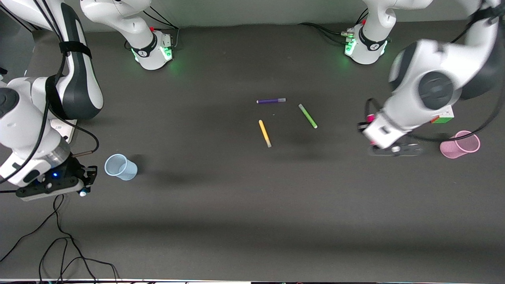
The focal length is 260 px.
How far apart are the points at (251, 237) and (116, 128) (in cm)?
76.8
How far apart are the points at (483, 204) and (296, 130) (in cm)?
75.5
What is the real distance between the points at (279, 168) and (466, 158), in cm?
75.6
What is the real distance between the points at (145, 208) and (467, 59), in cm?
107.9
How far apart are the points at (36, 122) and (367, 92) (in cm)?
117.3
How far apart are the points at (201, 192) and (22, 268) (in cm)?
72.4
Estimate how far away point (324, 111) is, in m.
1.151
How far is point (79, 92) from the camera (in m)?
0.545
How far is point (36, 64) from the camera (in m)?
1.320
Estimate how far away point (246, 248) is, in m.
0.969
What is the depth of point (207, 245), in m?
0.980
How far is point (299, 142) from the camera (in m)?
1.106
